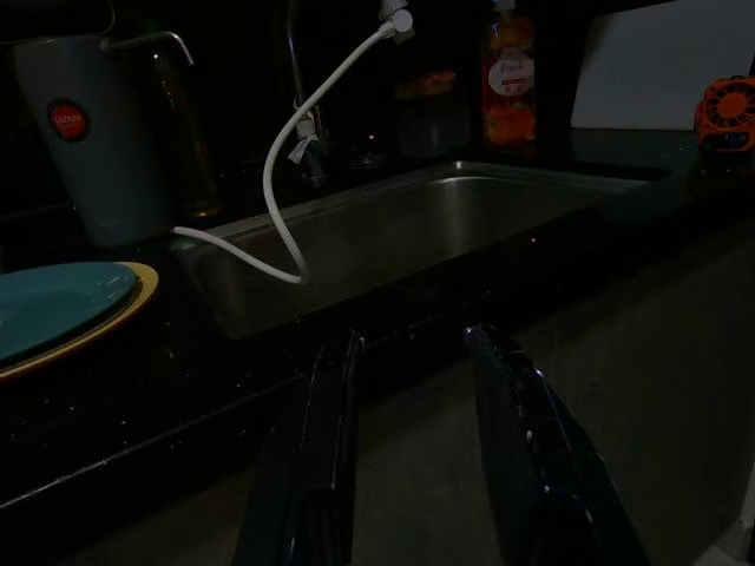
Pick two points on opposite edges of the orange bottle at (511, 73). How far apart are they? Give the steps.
Physical span ≈ 8.3 cm
Endpoints: (483, 73), (533, 73)
Apparent span = 533 - 483 = 50 px
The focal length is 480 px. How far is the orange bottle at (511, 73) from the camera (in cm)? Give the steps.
Distance = focal length × physical span / apparent span = 480 × 8.3 / 50 = 79.7 cm
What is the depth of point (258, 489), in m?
0.066
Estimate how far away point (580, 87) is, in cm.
87.9
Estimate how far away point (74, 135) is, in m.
0.541
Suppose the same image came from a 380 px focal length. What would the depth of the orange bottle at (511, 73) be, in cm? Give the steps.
Distance = focal length × physical span / apparent span = 380 × 8.3 / 50 = 63.1 cm
